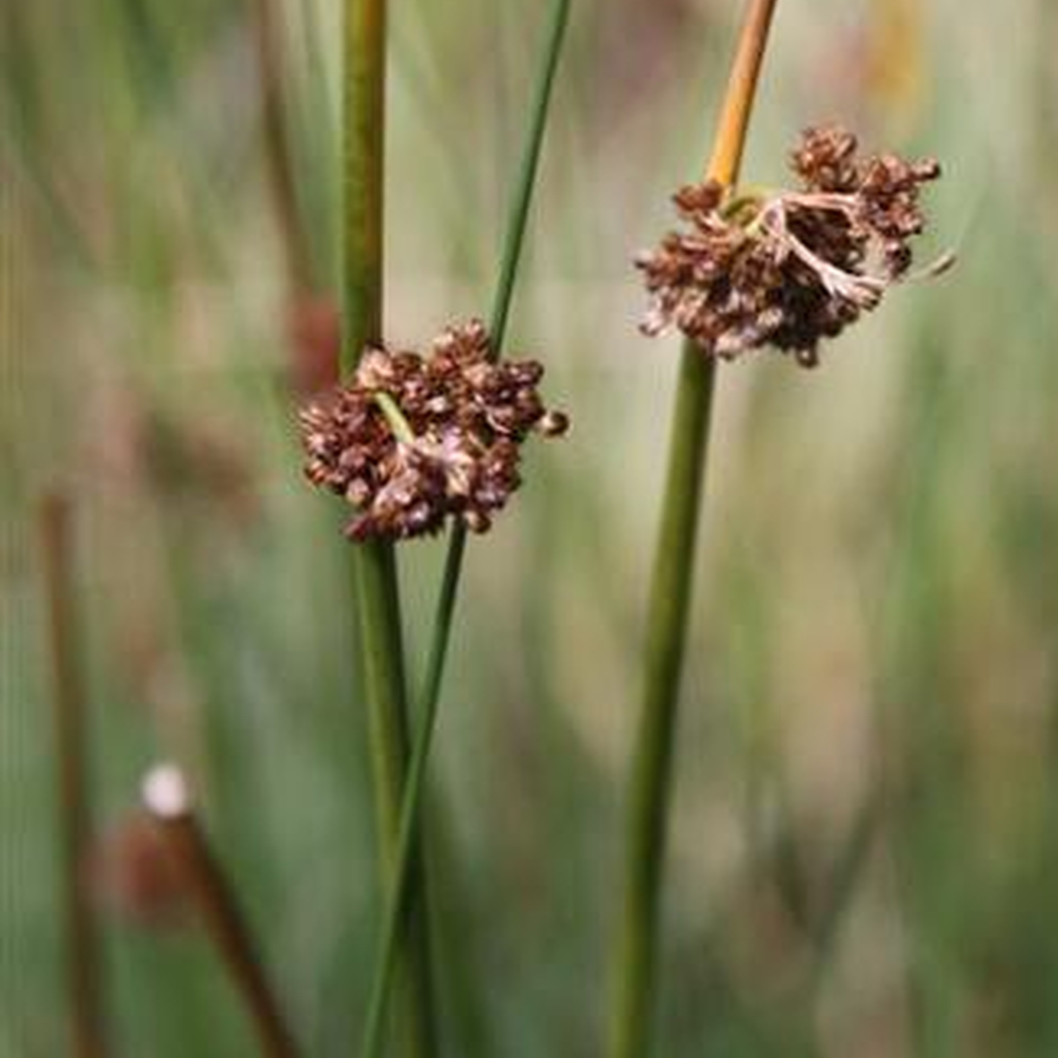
Q: Please tell me the depth of the brown plant debris seen at column 789, row 252 as seen from the camera.
A: It's about 234 mm away.
Q: What margin of depth does the slender reed stalk seen at column 232, row 942 have over the spot at pixel column 476, row 437?
A: 42 mm.
Q: How far away from the viewer does the spot at pixel column 415, row 476 sit?
A: The depth is 232 mm.
